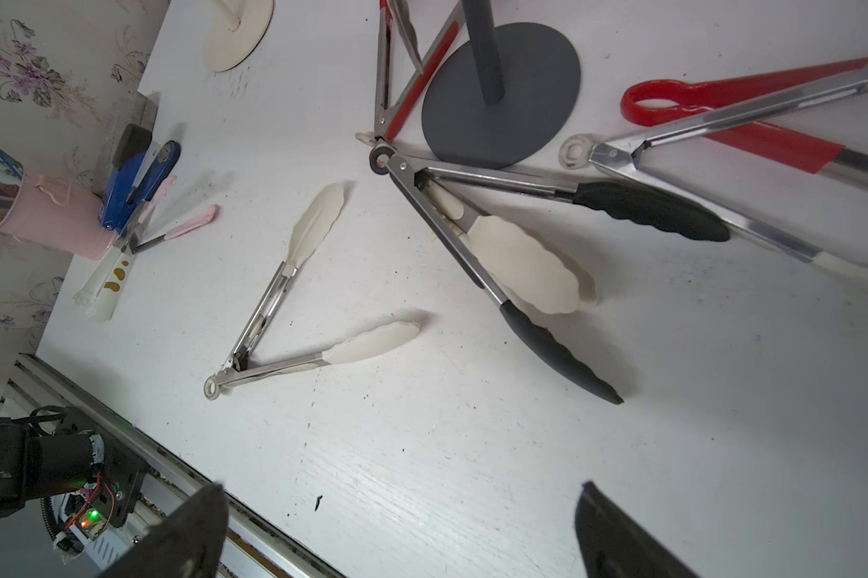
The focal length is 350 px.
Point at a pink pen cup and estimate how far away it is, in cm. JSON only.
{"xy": [55, 210], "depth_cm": 47.5}
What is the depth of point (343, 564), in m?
0.29
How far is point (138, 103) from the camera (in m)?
0.55
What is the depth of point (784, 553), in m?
0.19
